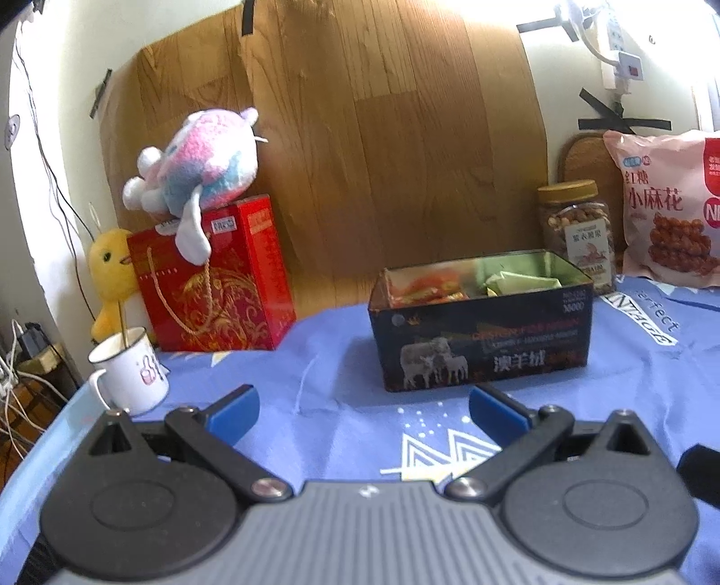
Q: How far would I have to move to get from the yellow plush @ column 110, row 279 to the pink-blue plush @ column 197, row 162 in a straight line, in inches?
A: roughly 9.5 in
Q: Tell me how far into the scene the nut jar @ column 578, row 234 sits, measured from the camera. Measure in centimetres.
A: roughly 35.8 cm
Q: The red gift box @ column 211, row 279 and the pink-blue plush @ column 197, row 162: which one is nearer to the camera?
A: the pink-blue plush
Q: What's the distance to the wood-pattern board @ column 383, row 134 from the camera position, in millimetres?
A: roughly 417 mm
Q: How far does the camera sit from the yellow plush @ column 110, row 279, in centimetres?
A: roughly 39.4 cm
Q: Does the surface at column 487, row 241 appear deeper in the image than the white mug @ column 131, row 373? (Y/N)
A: Y
